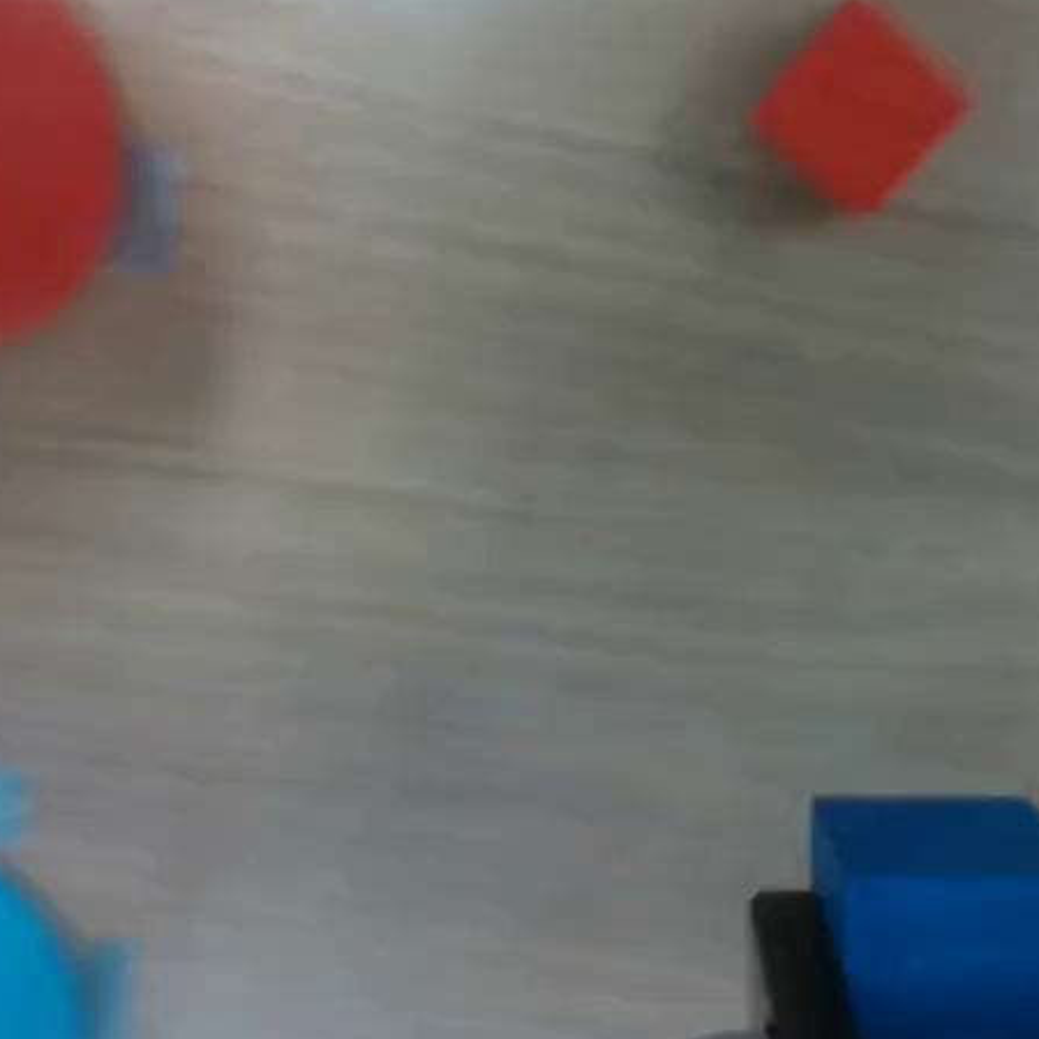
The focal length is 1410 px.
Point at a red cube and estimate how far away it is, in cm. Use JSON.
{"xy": [862, 107], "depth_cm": 22.3}
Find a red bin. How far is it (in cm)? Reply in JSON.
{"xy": [15, 118], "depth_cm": 20.2}
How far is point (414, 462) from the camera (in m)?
0.27
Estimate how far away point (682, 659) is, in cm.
27.7
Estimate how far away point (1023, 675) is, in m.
0.28
